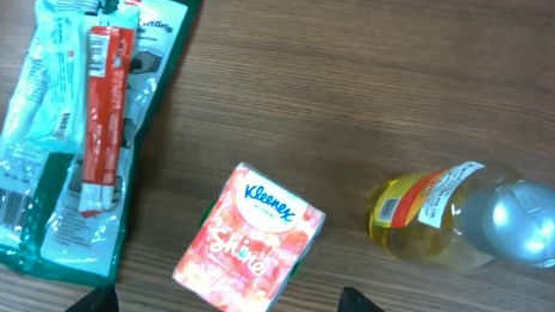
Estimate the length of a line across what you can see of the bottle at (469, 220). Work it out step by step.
True size ~ 5.0 cm
Edge pixels: (467, 162), (472, 269)
Apparent size = sqrt((472 - 467)**2 + (269 - 162)**2) = 107 px
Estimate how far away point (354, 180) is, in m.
0.308
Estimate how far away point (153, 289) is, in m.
0.320
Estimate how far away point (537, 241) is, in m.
0.137
